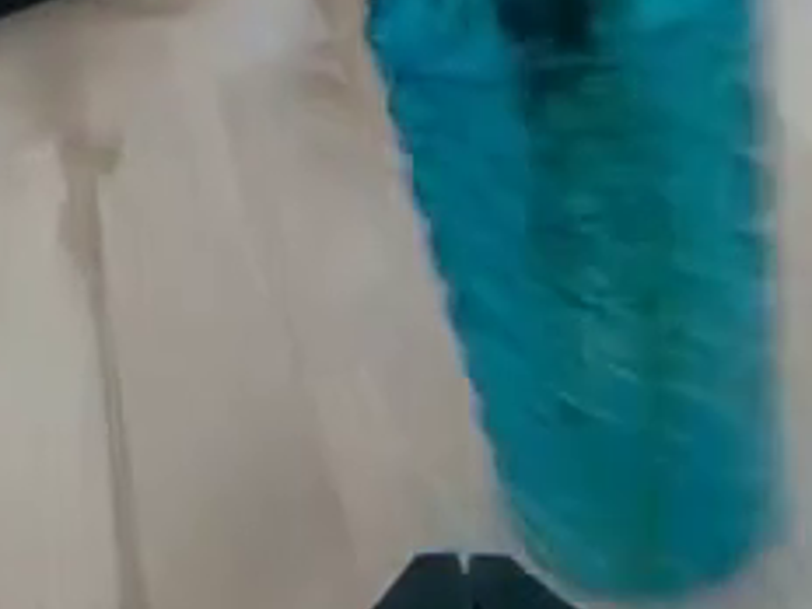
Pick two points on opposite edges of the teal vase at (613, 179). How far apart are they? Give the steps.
Physical size ≈ 5.0 cm
Endpoints: (416, 187), (766, 174)
Apparent size = √((766 - 416)² + (187 - 174)²) = 350 px
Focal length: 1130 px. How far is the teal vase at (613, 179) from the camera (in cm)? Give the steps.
Depth = focal length × physical size / apparent size = 1130 × 5.0 / 350 = 16.1 cm
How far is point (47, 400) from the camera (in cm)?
29.8
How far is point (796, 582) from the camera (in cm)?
20.2
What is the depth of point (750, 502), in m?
0.20
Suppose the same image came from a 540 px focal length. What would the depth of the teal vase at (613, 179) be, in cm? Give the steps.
Depth = focal length × physical size / apparent size = 540 × 5.0 / 350 = 7.7 cm
